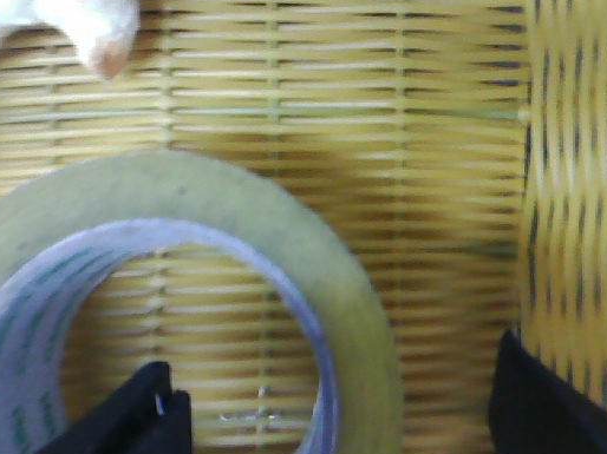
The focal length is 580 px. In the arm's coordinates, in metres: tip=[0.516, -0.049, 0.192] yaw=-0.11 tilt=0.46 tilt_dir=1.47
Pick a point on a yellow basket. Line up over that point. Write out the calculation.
Yellow basket: at (393, 102)
Where the gripper would land: (340, 392)
Offset right in the image ≈ 0.018 m
Offset up in the image ≈ 0.079 m
Image right, in the arm's axes = (cos(yaw), sin(yaw)) = (cos(-0.11), sin(-0.11)) = (0.994, -0.110)
Image up, in the arm's axes = (-sin(yaw), cos(yaw)) = (0.110, 0.994)
Move = offset right × image right + offset up × image up = 0.018 × (0.994, -0.110) + 0.079 × (0.110, 0.994) = (0.027, 0.077) m
New position = tip + move = (0.516, -0.049) + (0.027, 0.077) = (0.543, 0.028) m
Length of the move = √(0.027² + 0.077²) = 0.082 m
Lined up before the move (within 0.02 m)? 0.082 ≥ 0.02, so no
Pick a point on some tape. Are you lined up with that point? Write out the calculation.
Tape: at (28, 260)
Where the gripper would land: (340, 392)
Offset right in the image ≈ -0.066 m
Offset up in the image ≈ 0.030 m
Image right, in the arm's axes = (cos(yaw), sin(yaw)) = (cos(-0.11), sin(-0.11)) = (0.994, -0.110)
Image up, in the arm's axes = (-sin(yaw), cos(yaw)) = (0.110, 0.994)
Move = offset right × image right + offset up × image up = -0.066 × (0.994, -0.110) + 0.030 × (0.110, 0.994) = (-0.062, 0.037) m
New position = tip + move = (0.516, -0.049) + (-0.062, 0.037) = (0.454, -0.012) m
Length of the move = √((-0.062)² + 0.037²) = 0.072 m
Lined up (within 0.02 m)? 0.072 ≥ 0.02, so no
